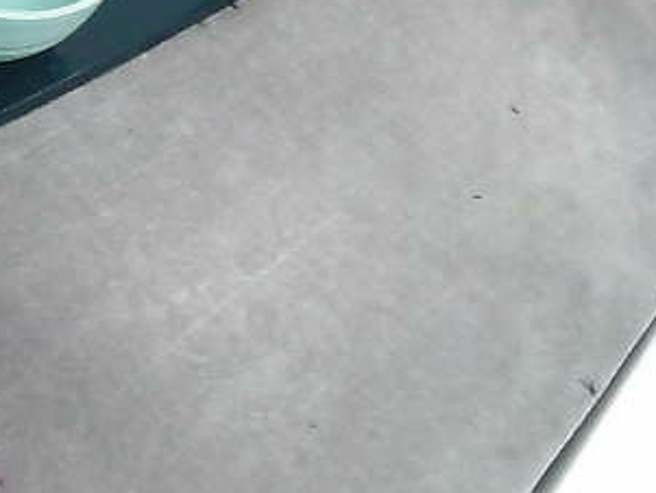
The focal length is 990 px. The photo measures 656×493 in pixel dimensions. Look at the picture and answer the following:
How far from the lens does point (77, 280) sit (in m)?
0.368

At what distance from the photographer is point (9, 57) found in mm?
372

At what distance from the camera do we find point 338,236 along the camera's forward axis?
0.444 meters

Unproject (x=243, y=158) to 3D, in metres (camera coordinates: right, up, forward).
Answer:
(-0.038, 0.039, 0.439)

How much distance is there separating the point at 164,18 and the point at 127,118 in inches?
2.36

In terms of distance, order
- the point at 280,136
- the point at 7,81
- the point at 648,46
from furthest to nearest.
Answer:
the point at 648,46, the point at 280,136, the point at 7,81

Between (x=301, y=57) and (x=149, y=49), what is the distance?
0.264 feet

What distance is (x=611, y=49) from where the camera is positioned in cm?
62.5

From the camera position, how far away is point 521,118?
55.0 centimetres

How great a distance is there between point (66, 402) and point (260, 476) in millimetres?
78

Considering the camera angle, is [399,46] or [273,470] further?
[399,46]

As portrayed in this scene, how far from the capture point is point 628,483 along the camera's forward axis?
0.455 meters

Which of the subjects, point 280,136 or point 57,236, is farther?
point 280,136

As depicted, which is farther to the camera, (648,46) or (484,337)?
(648,46)

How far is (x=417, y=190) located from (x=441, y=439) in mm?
127

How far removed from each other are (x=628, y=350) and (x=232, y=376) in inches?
8.65

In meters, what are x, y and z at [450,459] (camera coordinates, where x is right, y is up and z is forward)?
(0.051, -0.089, 0.413)

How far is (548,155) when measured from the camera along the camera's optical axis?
1.790 feet

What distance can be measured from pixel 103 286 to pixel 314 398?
95 mm

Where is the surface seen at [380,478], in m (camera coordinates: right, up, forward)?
(0.021, -0.093, 0.391)

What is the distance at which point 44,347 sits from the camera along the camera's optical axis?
34.8 cm

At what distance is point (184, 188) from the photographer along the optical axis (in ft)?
1.361

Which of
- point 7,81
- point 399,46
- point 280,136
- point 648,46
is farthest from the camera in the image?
point 648,46
